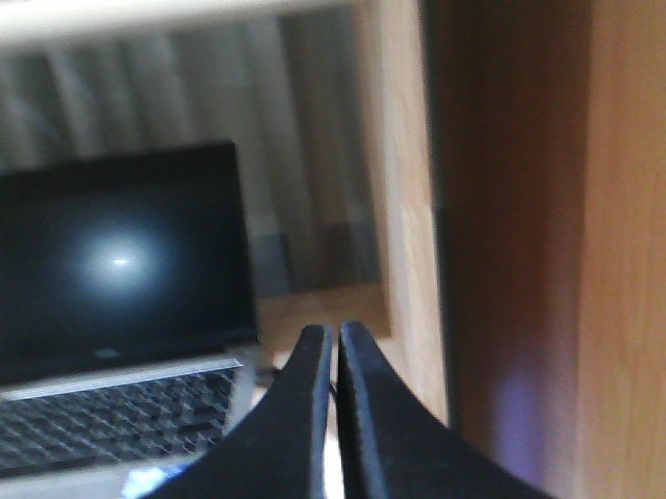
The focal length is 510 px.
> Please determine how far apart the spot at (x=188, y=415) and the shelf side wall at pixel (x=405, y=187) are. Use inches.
10.6 in
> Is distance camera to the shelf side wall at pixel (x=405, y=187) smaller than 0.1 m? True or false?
false
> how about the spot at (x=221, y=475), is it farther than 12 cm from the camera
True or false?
false
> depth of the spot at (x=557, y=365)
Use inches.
15.9 in
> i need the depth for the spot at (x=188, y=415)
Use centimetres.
42.1 cm
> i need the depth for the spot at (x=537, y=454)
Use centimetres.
47.4 cm
